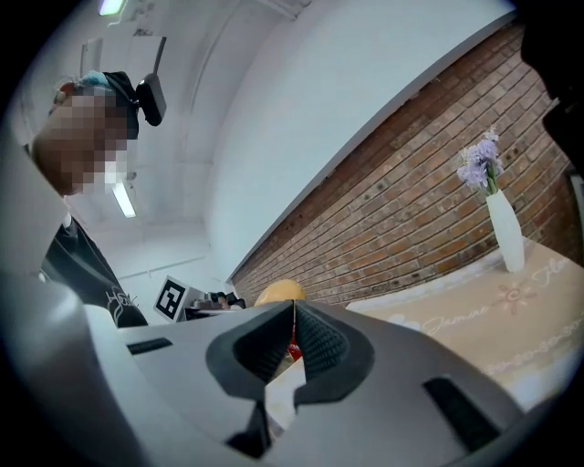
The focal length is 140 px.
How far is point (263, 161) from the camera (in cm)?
99.5
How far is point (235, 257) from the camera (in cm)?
179.6
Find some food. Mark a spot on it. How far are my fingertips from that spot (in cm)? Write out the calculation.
Where the fingertips would meet: at (285, 297), depth ≈ 10.7 cm
Food: at (279, 291), depth ≈ 18.9 cm
Forward = object depth − fingertip depth = 18.9 − 10.7 = 8.2 cm
Right of the fingertips ≈ -1.3 cm
Down from the fingertips ≈ 3.1 cm
Total distance = √(forward² + right² + down²) = √(8.2² + (-1.3)² + 3.1²) = 8.9 cm
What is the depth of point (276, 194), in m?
0.950
